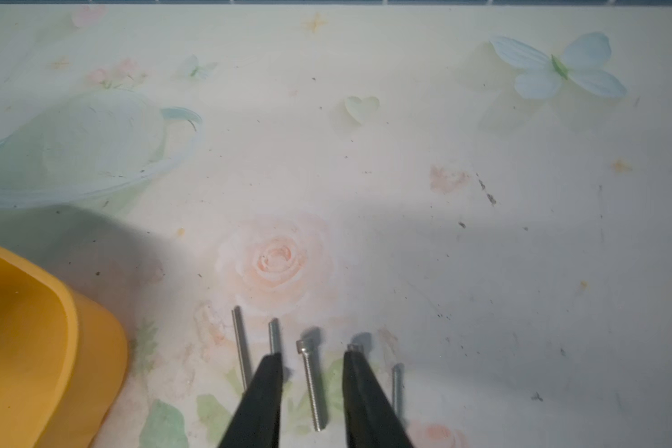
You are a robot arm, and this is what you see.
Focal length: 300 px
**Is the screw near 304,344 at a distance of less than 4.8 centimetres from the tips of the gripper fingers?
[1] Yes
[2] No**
[2] No

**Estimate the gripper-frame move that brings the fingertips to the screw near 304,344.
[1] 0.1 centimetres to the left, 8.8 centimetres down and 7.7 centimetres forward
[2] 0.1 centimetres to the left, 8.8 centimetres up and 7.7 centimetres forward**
[1] 0.1 centimetres to the left, 8.8 centimetres down and 7.7 centimetres forward

